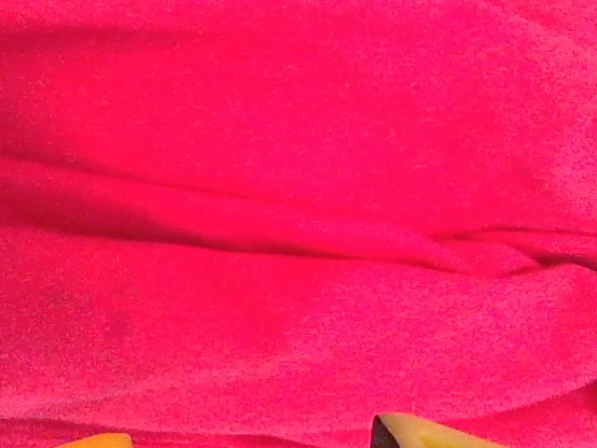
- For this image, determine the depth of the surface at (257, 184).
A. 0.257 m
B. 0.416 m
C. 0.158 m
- C.
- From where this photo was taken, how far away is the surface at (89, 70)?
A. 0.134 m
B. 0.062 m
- A.
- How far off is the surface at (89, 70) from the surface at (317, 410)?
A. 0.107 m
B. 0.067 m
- A.
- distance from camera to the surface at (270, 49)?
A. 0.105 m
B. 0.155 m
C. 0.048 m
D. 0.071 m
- B.
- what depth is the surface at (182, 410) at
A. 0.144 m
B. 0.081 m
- A.
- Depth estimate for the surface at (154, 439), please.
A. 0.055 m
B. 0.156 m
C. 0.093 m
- B.
